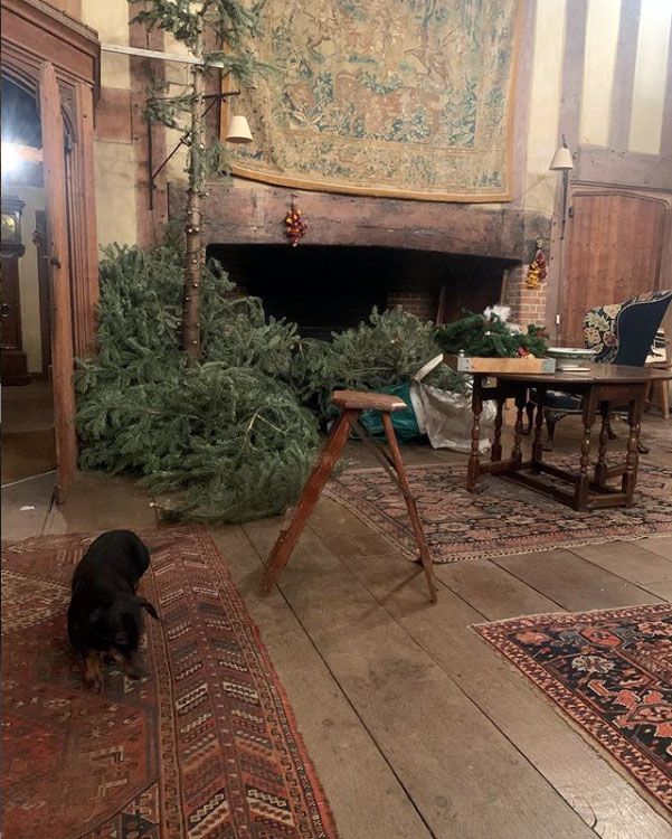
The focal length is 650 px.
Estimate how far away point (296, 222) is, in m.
5.219
